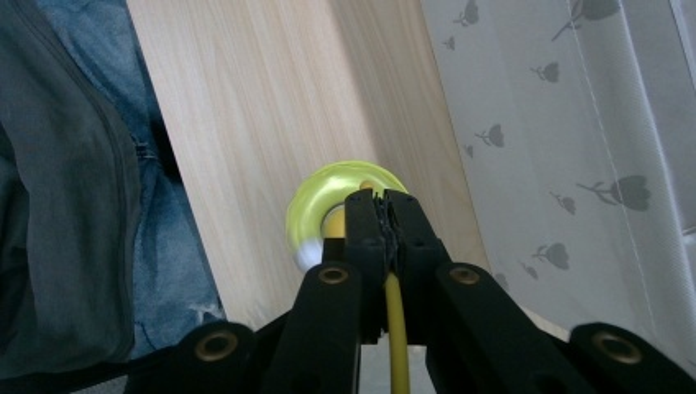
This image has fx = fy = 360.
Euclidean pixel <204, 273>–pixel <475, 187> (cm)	28.1
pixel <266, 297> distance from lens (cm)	33.9
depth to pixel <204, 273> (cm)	36.2
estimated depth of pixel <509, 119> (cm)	25.6
